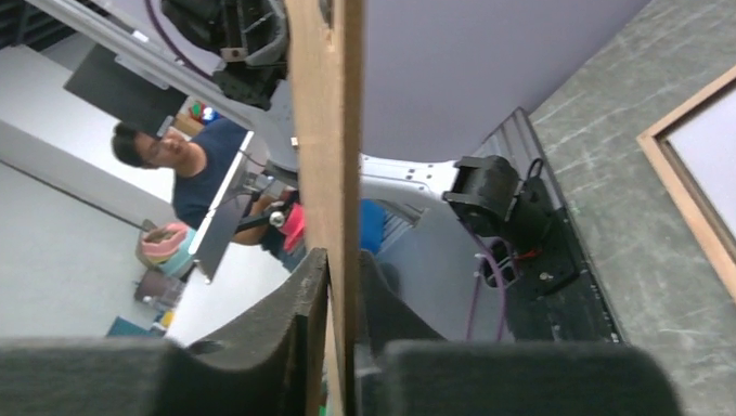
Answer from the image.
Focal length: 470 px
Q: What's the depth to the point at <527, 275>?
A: roughly 62.1 centimetres
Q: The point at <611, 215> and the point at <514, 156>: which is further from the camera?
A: the point at <514, 156>
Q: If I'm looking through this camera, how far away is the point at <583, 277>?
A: roughly 54.9 centimetres
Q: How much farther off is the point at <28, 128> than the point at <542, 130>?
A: roughly 226.6 centimetres
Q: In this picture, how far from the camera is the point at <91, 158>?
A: roughly 314.7 centimetres
